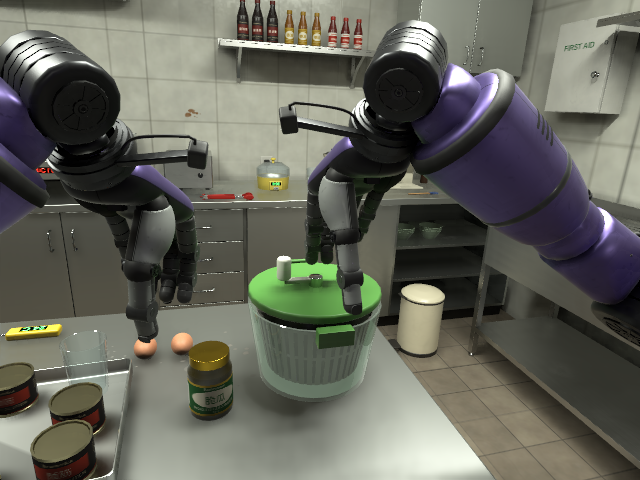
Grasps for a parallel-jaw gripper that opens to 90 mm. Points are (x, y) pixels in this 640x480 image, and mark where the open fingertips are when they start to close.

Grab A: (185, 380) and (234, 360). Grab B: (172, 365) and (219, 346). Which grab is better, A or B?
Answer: A

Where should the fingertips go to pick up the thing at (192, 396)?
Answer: [[180, 371], [237, 365]]

